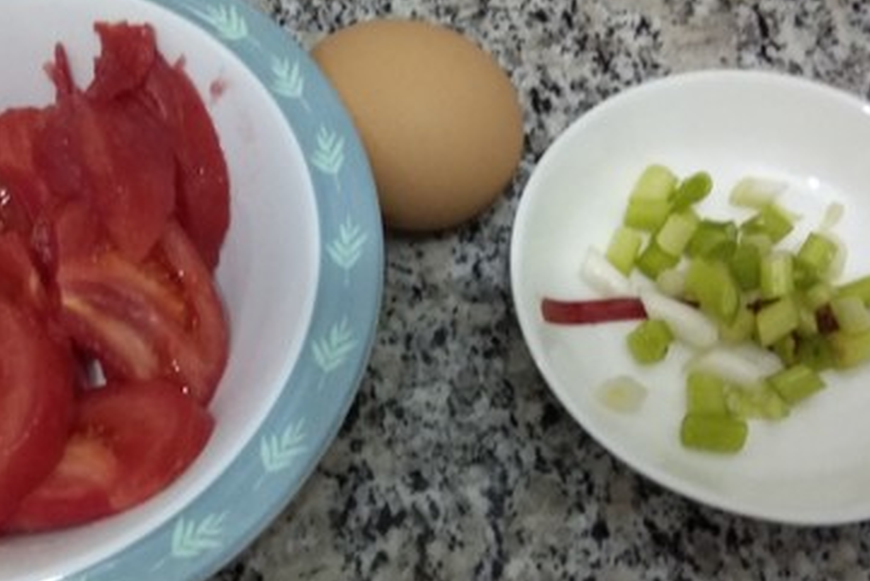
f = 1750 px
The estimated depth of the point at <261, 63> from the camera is 0.400 meters.
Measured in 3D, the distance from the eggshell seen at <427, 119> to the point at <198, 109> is 0.061 meters.
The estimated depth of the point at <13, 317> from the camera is 0.377 meters.
